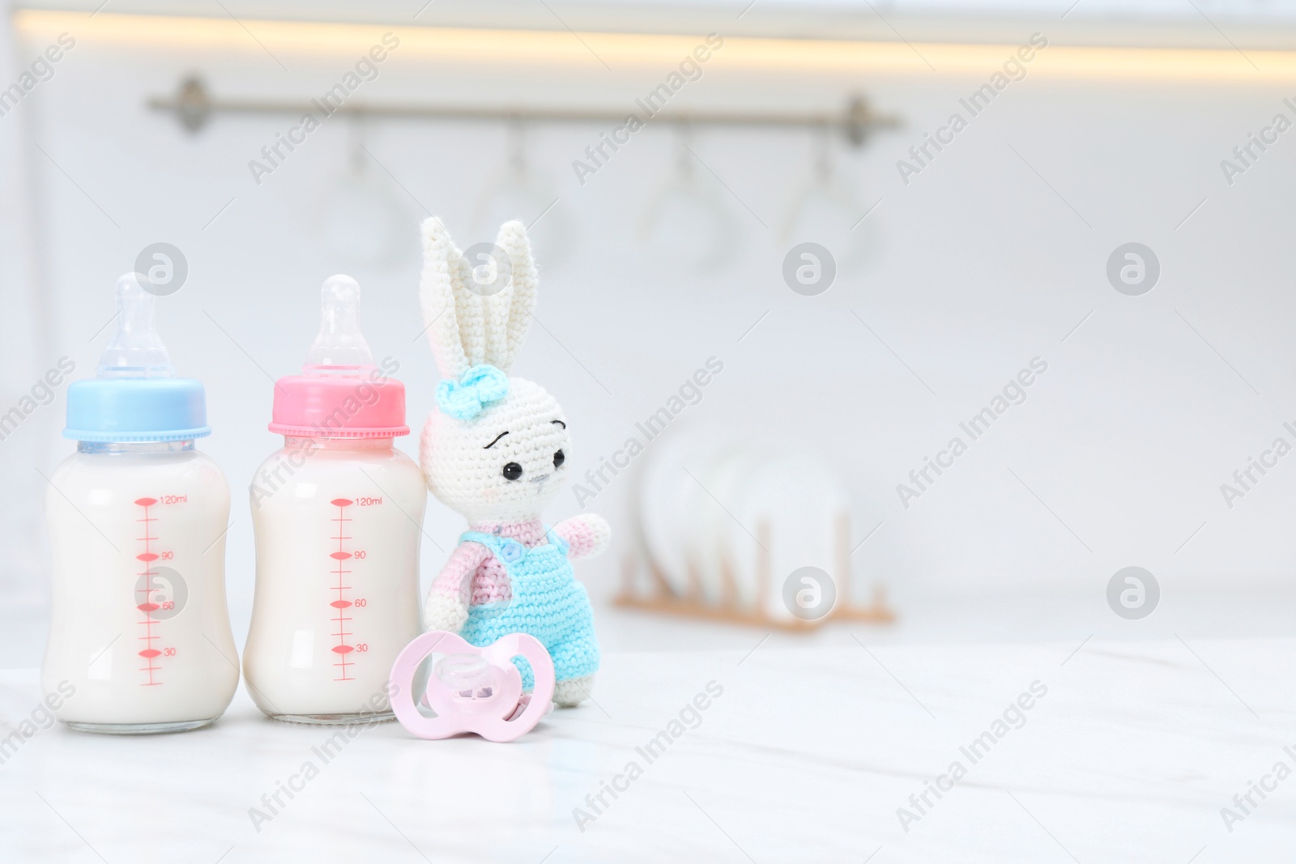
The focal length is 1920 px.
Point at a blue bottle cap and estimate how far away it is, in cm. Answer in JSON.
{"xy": [135, 384], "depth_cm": 59.2}
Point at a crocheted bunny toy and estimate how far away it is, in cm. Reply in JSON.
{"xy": [500, 466], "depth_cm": 62.1}
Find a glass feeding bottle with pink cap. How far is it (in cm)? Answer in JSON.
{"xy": [334, 533], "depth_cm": 60.4}
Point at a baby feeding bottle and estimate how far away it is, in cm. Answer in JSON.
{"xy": [139, 546], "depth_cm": 59.4}
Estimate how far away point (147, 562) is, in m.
0.595
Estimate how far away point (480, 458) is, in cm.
61.9
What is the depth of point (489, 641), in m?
0.623
